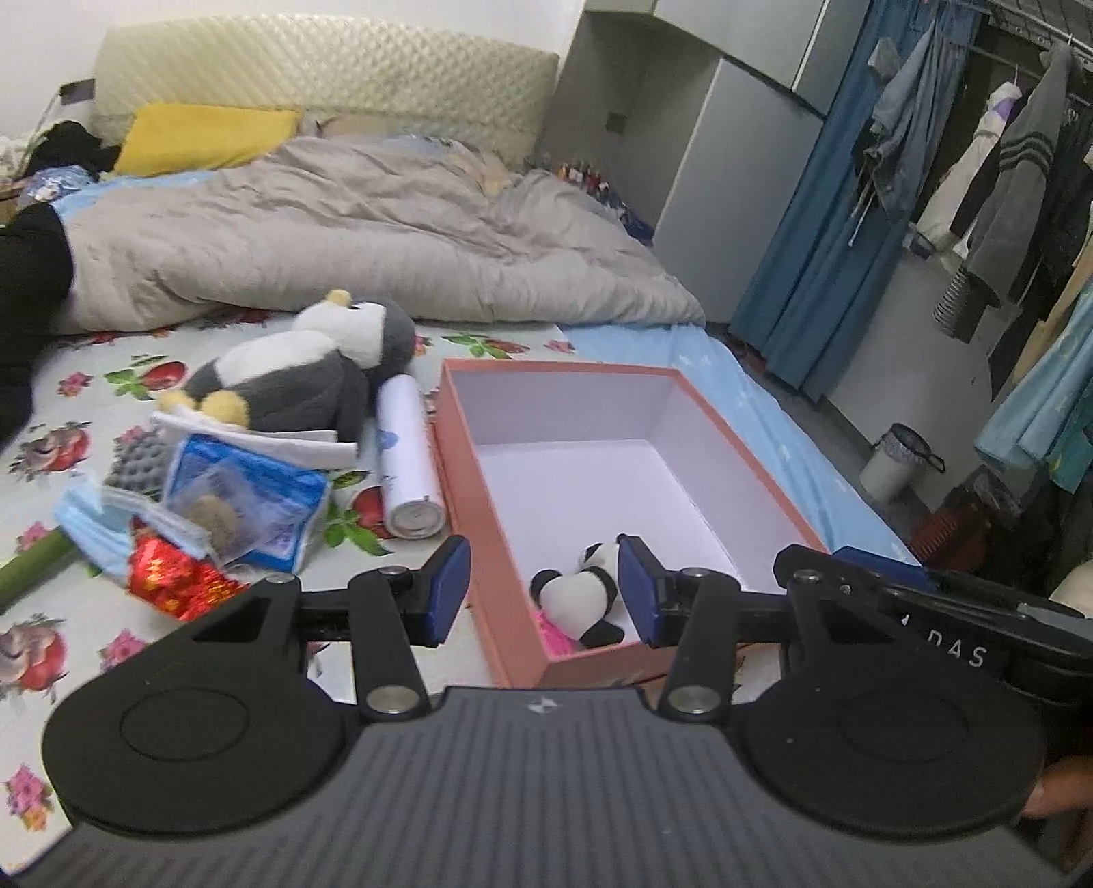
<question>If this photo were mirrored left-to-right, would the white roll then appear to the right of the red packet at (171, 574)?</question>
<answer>no</answer>
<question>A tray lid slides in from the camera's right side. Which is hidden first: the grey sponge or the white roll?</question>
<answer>the white roll</answer>
